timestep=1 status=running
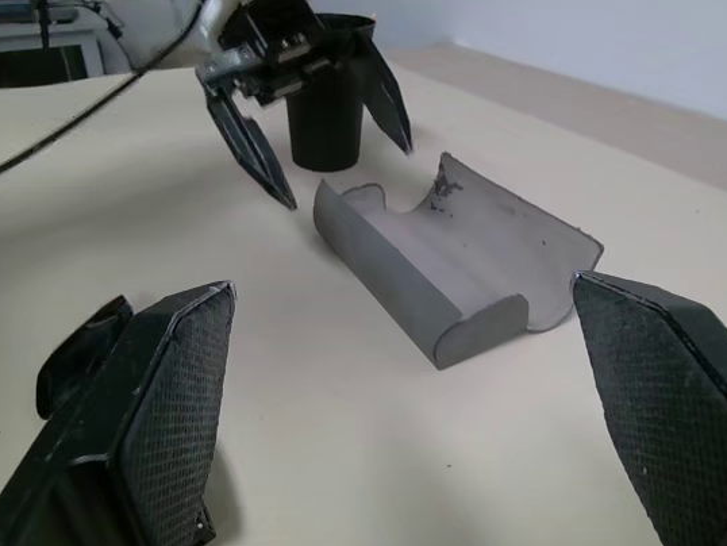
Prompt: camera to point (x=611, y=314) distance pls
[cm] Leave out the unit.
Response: 8.8

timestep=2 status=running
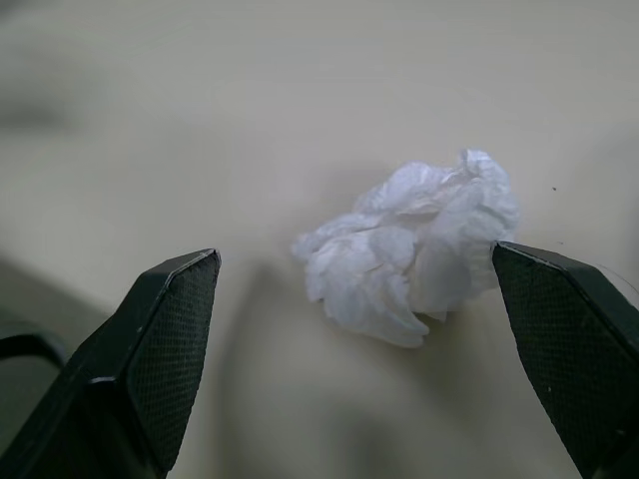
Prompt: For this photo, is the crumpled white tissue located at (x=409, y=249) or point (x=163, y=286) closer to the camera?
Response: point (x=163, y=286)

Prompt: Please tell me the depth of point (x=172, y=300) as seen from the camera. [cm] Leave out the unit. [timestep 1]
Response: 8.5

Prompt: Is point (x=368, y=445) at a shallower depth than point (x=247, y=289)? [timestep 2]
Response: Yes.

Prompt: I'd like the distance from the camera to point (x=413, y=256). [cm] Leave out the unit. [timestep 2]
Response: 9.9

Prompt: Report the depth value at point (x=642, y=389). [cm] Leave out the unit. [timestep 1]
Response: 7.8

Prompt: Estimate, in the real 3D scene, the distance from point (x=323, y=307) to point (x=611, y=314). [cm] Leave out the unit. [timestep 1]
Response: 21.5

